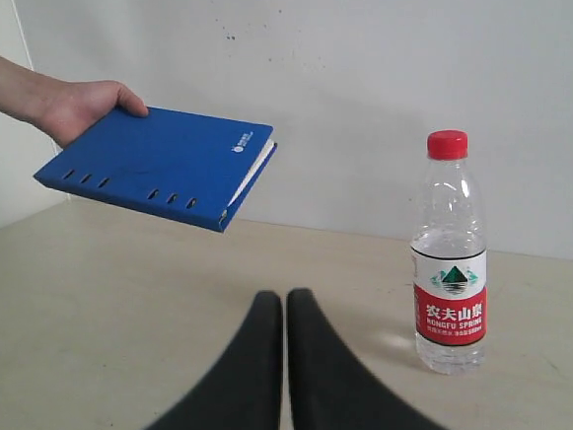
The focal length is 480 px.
For this image, is the camera closer to the surface at <174, 182> or not, when compared with the surface at <107, 55>? Return JSON.
Answer:
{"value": true}
Is it the surface at <104, 73> or the surface at <134, 334> that's closer to the camera? Return JSON.
Answer:
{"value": "surface at <134, 334>"}
Could you estimate how far the surface at <375, 339> is from the camera? Give it in cm. Return JSON.
Answer:
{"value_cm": 53.7}
How far away from the viewer does the surface at <493, 88> sit? Give it in cm. Return JSON.
Answer:
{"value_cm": 60.2}
Is the camera more than 200 cm away from the surface at <391, 92>? Return JSON.
Answer:
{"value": false}
